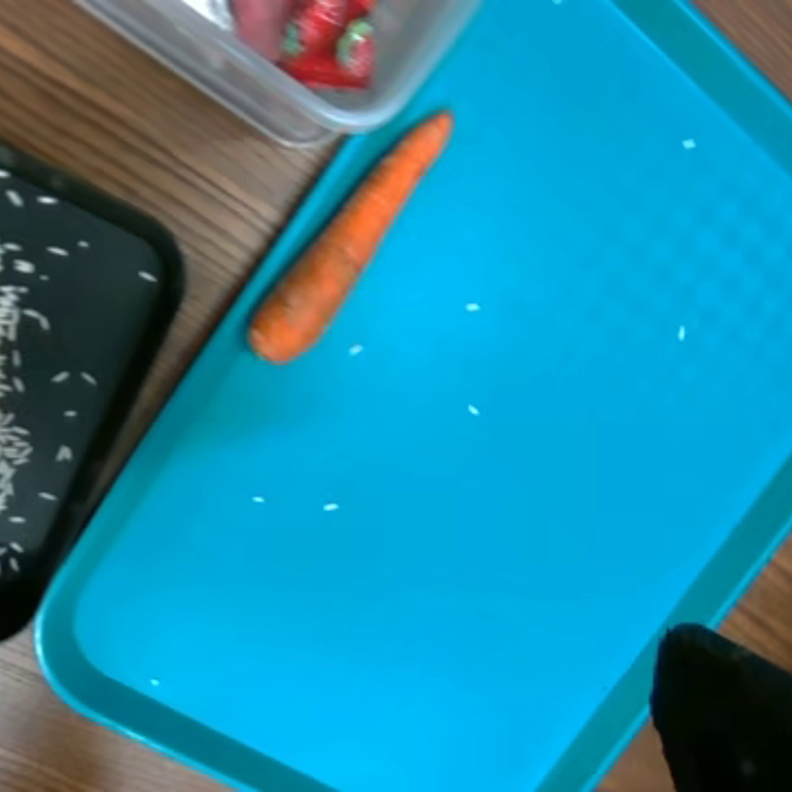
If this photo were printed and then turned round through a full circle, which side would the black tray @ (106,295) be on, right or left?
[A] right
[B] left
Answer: [B]
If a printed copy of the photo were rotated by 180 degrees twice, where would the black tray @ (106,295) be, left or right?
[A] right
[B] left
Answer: [B]
